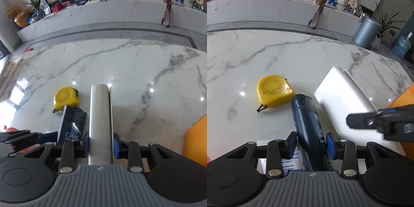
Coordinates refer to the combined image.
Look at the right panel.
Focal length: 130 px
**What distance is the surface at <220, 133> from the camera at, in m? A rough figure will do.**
0.14 metres

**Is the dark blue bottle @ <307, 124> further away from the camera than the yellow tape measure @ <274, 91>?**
no

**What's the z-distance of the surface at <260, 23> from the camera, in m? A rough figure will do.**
1.17 metres

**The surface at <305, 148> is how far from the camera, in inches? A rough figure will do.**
5 inches

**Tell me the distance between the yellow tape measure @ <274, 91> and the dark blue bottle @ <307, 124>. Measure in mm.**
76 millimetres

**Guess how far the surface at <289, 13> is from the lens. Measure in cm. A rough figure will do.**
120 centimetres

